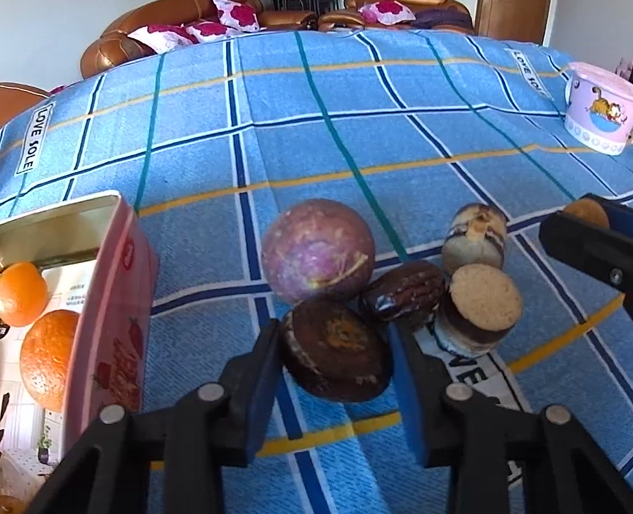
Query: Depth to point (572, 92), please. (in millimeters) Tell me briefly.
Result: Around 268 mm.
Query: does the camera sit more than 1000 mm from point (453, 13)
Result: yep
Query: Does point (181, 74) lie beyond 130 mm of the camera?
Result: yep
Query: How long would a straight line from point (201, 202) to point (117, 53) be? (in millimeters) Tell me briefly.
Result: ~2231 mm
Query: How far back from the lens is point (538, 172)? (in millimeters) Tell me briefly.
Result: Its depth is about 224 mm.
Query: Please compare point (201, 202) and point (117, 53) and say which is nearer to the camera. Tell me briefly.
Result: Point (201, 202) is closest.
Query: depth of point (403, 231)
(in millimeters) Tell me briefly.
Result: Point (403, 231) sits about 188 mm away.
